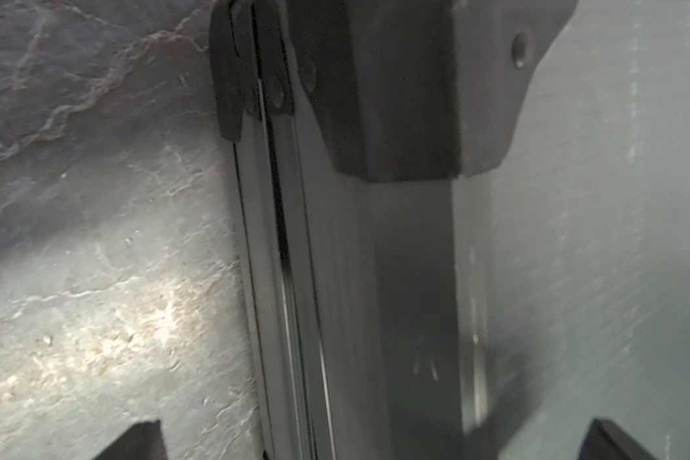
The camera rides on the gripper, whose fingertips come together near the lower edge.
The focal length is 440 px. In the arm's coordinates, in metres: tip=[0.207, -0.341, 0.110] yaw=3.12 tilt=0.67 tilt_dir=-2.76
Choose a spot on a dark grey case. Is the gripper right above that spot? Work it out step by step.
Dark grey case: at (534, 102)
Going straight down, the gripper lands at: (221, 293)
Offset right in the image ~ 0.032 m
Offset up in the image ~ 0.068 m
Image right, in the arm's axes = (cos(yaw), sin(yaw)) = (cos(3.12), sin(3.12)) = (-1.000, 0.022)
Image up, in the arm's axes = (-sin(yaw), cos(yaw)) = (-0.022, -1.000)
Move = offset right * image right + offset up * image up = 0.032 * (-1.000, 0.022) + 0.068 * (-0.022, -1.000) = (-0.033, -0.067) m
Target = tip + move = (0.207, -0.341) + (-0.033, -0.067) = (0.174, -0.408) m
Length of the move = sqrt((-0.033)**2 + (-0.067)**2) = 0.075 m
Lined up (within 0.02 m)? 0.075 >= 0.02, so no
